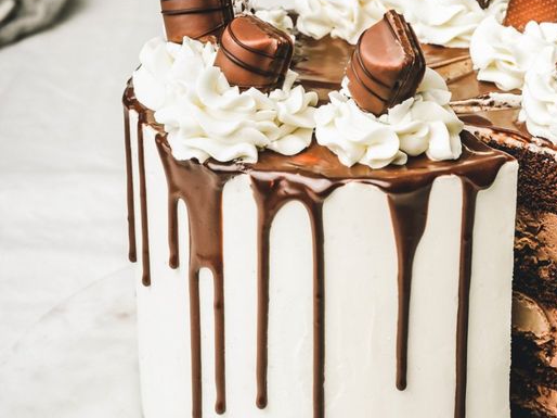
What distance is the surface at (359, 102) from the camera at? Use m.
0.700 metres
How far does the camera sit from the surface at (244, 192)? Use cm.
69.2 centimetres
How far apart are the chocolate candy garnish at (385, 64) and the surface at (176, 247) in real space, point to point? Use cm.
9.9 centimetres
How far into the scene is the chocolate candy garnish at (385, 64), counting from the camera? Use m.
0.688 metres
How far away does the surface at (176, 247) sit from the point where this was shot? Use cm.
71.8 centimetres
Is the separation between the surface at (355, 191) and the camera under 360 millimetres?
no
